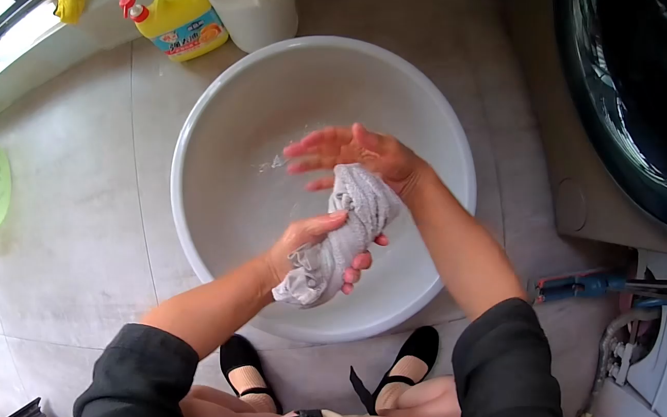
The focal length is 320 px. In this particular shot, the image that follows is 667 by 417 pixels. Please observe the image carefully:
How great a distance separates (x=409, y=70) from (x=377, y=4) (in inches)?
12.70

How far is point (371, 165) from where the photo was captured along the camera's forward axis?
35.7 cm

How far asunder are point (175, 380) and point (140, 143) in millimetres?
546

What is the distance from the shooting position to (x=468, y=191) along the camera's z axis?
1.445ft

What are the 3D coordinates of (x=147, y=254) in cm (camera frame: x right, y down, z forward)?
(-40.5, 10.1, 60.7)

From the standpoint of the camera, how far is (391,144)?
1.032 feet

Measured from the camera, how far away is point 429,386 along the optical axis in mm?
376

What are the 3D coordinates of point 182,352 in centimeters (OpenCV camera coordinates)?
(-14.3, 14.2, 26.2)

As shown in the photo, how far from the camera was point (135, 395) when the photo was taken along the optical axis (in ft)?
0.645

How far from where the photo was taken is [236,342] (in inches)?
23.43

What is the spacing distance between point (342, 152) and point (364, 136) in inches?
2.52

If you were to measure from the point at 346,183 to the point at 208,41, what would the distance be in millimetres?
480

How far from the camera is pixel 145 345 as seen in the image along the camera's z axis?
0.798 feet

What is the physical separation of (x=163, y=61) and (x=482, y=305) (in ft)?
2.534

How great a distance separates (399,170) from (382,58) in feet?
0.653

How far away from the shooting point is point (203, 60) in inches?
24.19

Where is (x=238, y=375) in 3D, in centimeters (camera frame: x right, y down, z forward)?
(-18.7, 34.8, 57.1)

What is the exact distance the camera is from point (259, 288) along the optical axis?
0.329 metres
